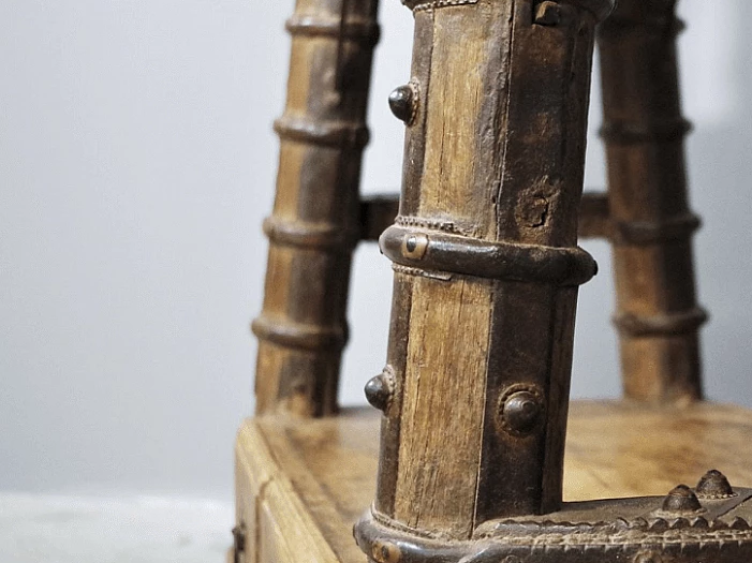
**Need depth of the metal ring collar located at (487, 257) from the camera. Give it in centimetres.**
93.9 cm.

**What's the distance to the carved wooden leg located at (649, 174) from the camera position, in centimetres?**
166.5 cm.

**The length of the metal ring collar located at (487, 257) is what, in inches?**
3.5 in.

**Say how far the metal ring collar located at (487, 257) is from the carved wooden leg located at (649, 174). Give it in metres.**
0.731 m.

